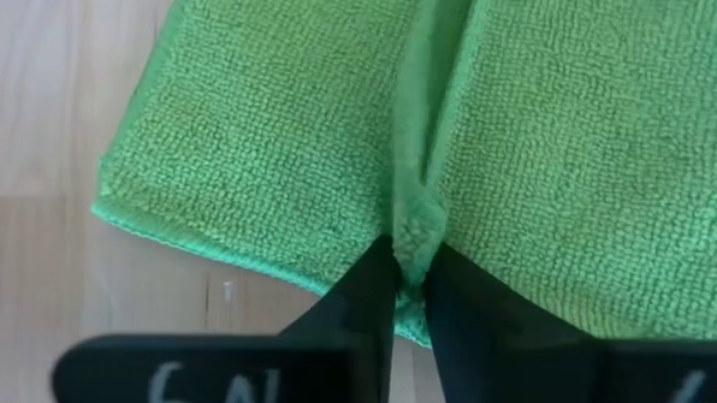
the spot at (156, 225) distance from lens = 10.6 centimetres
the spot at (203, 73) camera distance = 11.3 centimetres
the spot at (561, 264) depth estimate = 10.2 centimetres
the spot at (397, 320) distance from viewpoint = 10.1 centimetres
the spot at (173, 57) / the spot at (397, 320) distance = 9.6 centimetres
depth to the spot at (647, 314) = 10.1 centimetres
